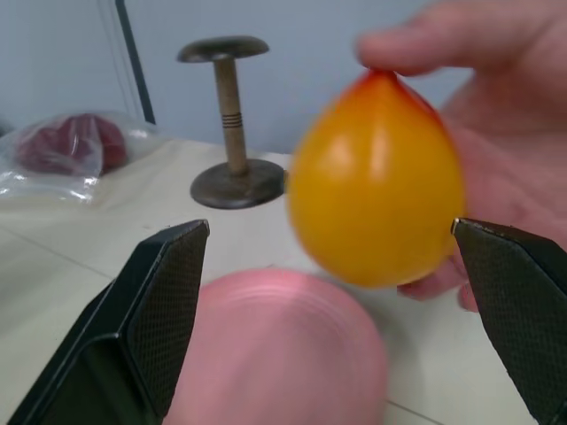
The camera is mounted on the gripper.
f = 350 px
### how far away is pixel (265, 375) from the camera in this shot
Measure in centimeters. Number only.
27.3

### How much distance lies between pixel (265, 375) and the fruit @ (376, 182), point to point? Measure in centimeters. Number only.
22.1

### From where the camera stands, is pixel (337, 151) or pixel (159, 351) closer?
pixel (159, 351)

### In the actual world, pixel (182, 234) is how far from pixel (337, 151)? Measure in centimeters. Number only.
5.4

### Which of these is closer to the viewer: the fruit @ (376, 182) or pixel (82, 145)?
fruit @ (376, 182)

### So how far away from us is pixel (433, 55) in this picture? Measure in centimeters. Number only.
11.6

